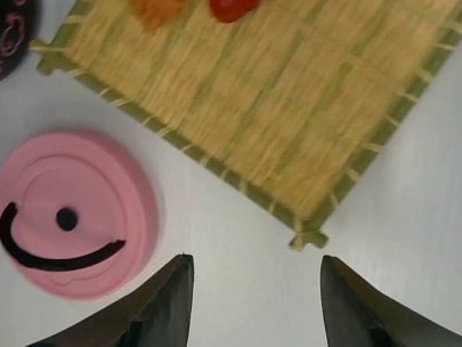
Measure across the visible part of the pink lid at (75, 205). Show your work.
Physical size ~ 12.0 cm
Edges: (75, 132), (75, 298)
Apparent size = 298 - 132 = 166 px
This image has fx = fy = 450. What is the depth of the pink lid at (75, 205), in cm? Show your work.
Distance = focal length * physical size / apparent size = 450 * 12.0 / 166 = 32.5 cm
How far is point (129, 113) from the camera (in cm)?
29.3
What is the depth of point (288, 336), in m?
0.318
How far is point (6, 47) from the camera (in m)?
0.282
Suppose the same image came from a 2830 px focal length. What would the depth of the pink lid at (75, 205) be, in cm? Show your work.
Distance = focal length * physical size / apparent size = 2830 * 12.0 / 166 = 204.6 cm
